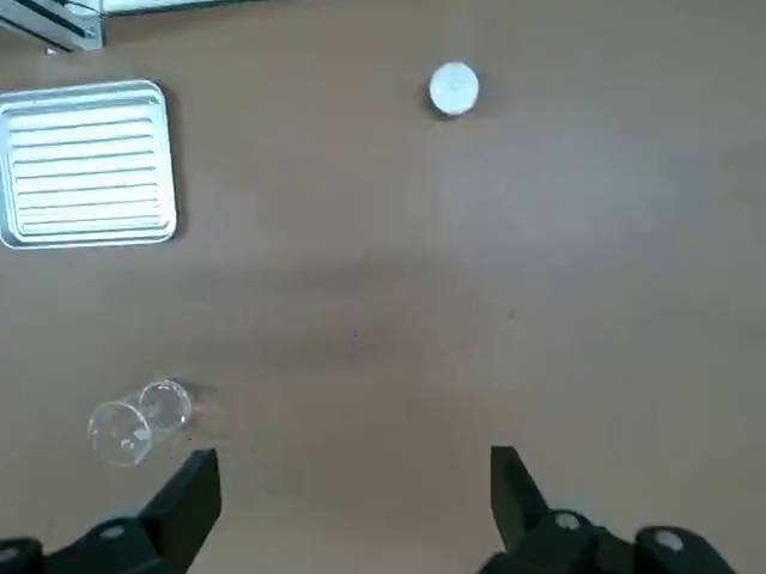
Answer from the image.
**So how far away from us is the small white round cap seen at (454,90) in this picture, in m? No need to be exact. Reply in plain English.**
The camera is separated from the small white round cap seen at (454,90) by 0.49 m.

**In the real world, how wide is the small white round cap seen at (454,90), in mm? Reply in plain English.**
To fit around the small white round cap seen at (454,90), the fingers should spread 54 mm.

